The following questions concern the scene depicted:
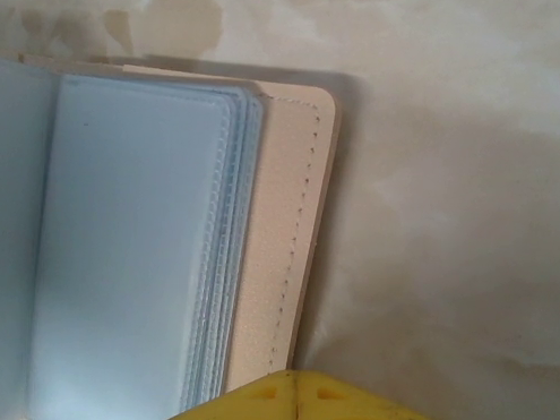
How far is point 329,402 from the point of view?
2.93 inches

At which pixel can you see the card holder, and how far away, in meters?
[280, 232], 0.090 meters

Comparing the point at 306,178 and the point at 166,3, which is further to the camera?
the point at 166,3

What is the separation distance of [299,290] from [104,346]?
0.170 feet

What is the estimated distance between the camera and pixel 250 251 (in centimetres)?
9.2

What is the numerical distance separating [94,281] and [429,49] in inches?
3.53

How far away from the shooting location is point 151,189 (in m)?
0.10

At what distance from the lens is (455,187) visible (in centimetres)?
7.9

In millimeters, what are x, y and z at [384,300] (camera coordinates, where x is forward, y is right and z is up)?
(85, 20, -18)

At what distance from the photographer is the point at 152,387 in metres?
0.10

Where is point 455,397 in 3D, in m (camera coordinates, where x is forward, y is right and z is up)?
(0.078, 0.032, -0.034)

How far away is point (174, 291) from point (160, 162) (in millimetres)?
28

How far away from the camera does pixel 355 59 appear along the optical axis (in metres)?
0.09

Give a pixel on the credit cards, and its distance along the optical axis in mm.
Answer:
(138, 255), 100 mm

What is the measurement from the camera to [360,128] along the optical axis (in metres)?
0.09

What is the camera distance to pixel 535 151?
0.240 ft

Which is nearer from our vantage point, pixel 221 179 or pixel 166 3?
pixel 221 179
